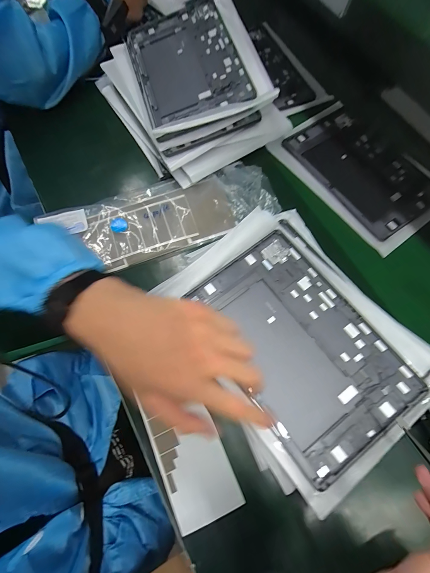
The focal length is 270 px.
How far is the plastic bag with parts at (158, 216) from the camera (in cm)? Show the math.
Opposite edges: (36, 222), (280, 206)
True size ≈ 39.3 cm
Apparent size = √((280 - 36)² + (222 - 206)²) = 245 px
Depth = focal length · true size / apparent size = 270 · 39.3 / 245 = 43.3 cm
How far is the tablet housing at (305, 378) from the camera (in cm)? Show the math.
Opposite edges: (216, 274), (372, 442)
True size ≈ 27.6 cm
Apparent size = √((372 - 216)² + (442 - 274)²) = 229 px
Depth = focal length · true size / apparent size = 270 · 27.6 / 229 = 32.5 cm
